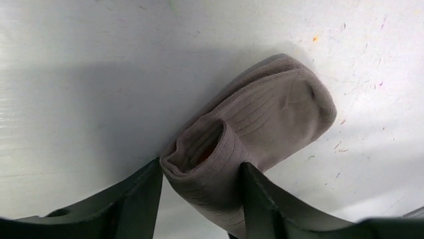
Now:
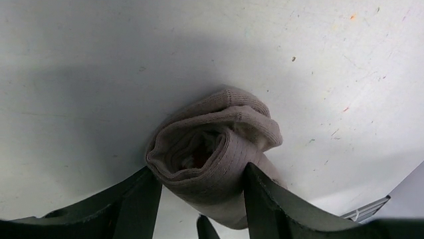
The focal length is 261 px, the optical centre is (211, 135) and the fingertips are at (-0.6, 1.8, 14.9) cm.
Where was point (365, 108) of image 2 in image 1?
[368, 117]
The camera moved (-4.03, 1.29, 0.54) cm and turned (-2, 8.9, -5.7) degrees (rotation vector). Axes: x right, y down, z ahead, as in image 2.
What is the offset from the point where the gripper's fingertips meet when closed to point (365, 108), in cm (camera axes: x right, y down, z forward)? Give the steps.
Same point in image 1: (368, 117)
Lens distortion: small
Without the rotation = (368, 117) rotated by (2, -8.9, 5.7) degrees = (319, 122)
Parallax in x = 319 − 365 = -46 px
Pixels from centre = 319 − 211 = 108 px
Depth = (focal length × move right − pixels from centre × move ahead) ÷ parallax = (261 × (-4.03) − 108 × 0.54) ÷ (-46) = (-1051.83 − 58.32) ÷ (-46) = -1110.15 ÷ (-46) = 24.1 cm
Right of the camera = (x − centre x) × depth ÷ focal length = (365 − 211) × 24.1 ÷ 261 = 14.2 cm
Down from the camera = (y − centre y) × depth ÷ focal length = (108 − 135) × 24.1 ÷ 261 = -2.5 cm
From the fingertips = (right, down, depth) − fingertips = (14.2, -2.5, 24.1) − (-0.6, 1.8, 14.9) = (14.8, -4.3, 9.2) cm
Between the fingers? no
